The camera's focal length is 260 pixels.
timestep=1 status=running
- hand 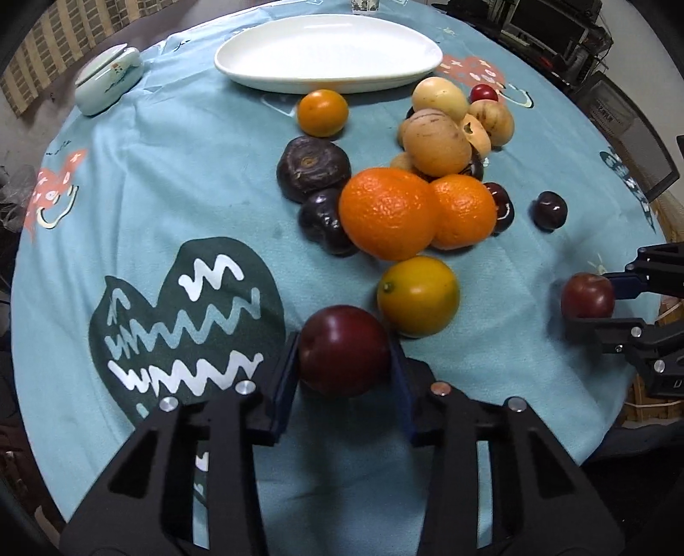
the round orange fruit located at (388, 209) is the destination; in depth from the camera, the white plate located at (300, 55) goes closer
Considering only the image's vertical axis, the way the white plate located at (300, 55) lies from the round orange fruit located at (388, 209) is up.
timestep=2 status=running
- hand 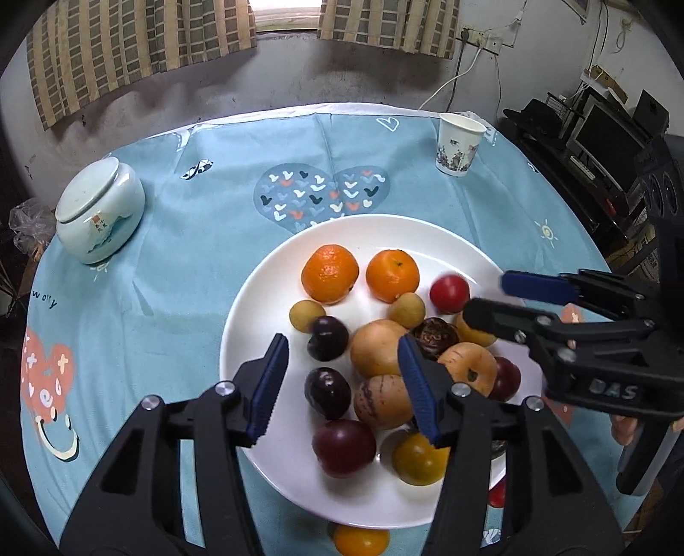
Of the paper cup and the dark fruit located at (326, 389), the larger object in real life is the paper cup.
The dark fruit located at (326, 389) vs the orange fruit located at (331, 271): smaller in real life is the dark fruit.
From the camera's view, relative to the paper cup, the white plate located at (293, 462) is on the left.
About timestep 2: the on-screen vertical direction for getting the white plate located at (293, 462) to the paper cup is up
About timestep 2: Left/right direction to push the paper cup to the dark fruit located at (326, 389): left.
